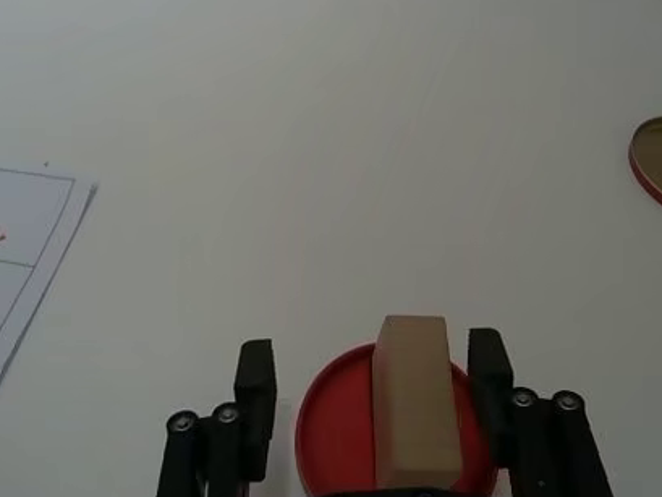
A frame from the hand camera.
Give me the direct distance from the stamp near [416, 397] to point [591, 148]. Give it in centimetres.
around 17.0 cm
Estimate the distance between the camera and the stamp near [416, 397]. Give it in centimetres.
around 18.0 cm
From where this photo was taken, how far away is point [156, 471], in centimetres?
around 19.8 cm
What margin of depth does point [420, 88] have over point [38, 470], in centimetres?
around 10.1 cm
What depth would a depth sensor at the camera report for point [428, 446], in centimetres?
around 17.4 cm
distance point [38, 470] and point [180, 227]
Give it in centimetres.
around 9.4 cm
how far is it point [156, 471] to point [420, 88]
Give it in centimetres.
around 19.8 cm
